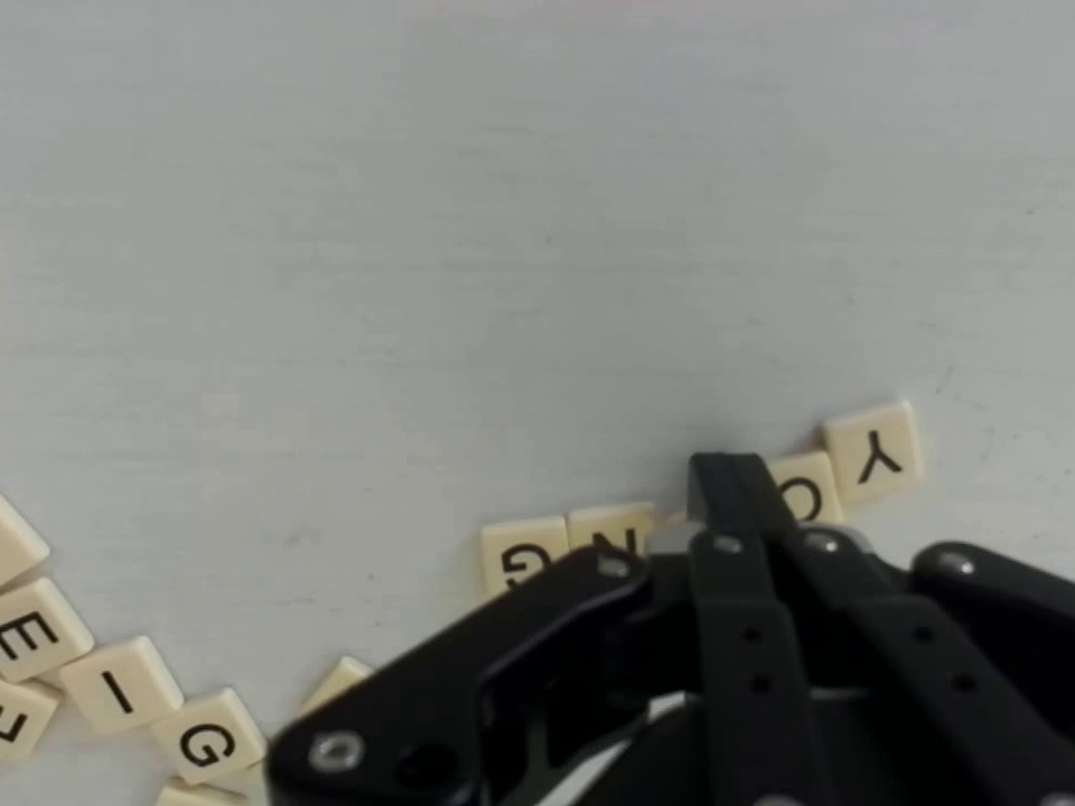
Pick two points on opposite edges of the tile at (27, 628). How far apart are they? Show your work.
Physical size ≈ 1.9 cm
Endpoints: (11, 591), (46, 671)
Size in pixels = √((46 - 11)² + (671 - 591)²) = 87 px
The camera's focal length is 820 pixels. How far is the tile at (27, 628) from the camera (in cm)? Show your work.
Distance from the camera = focal length · physical size / size in pixels = 820 · 1.9 / 87 = 17.9 cm
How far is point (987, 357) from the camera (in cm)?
17.1
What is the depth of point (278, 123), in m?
0.146
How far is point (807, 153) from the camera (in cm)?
15.5
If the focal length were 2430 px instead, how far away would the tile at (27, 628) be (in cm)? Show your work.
Distance from the camera = focal length · physical size / size in pixels = 2430 · 1.9 / 87 = 53.1 cm
